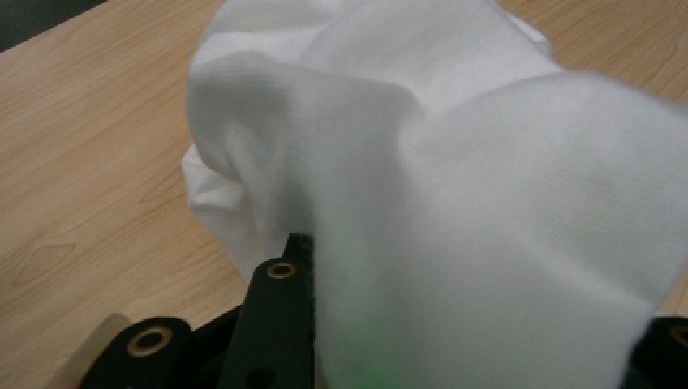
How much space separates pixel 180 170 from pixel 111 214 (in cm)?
4.3

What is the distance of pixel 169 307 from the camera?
0.165 meters

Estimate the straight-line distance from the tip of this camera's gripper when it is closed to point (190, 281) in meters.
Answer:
0.108

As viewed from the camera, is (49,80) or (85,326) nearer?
(85,326)

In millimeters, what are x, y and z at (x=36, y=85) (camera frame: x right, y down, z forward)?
(-211, -75, 240)

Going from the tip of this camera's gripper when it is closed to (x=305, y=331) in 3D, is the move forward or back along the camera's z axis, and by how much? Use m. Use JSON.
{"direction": "back", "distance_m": 0.057}

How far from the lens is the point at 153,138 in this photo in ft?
0.699

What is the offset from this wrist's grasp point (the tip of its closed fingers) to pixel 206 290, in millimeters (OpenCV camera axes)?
(-75, 39, 55)

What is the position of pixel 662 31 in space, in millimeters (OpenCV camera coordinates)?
(213, -109, 234)

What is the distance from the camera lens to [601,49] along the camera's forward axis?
0.753 ft

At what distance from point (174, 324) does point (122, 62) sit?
253 mm

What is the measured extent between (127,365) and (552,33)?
0.290 m

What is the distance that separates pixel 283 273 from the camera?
0.245ft

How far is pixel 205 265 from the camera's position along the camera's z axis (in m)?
0.174

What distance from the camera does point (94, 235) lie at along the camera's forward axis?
18.5 cm

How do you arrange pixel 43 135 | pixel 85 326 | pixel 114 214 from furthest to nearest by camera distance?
pixel 43 135 → pixel 114 214 → pixel 85 326

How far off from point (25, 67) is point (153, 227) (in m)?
0.177

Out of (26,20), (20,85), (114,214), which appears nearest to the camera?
(114,214)

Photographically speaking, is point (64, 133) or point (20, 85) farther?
point (20, 85)

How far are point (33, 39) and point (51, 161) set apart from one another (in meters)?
0.124

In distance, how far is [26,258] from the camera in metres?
0.180

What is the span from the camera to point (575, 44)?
23.3 cm

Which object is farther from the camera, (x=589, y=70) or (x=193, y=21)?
(x=193, y=21)

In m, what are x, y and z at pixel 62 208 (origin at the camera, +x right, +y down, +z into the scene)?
(-0.156, 0.007, 0.193)

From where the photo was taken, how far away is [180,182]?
0.198m

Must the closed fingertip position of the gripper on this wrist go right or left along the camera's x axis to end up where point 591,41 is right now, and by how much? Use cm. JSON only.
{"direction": "right", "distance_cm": 15.5}
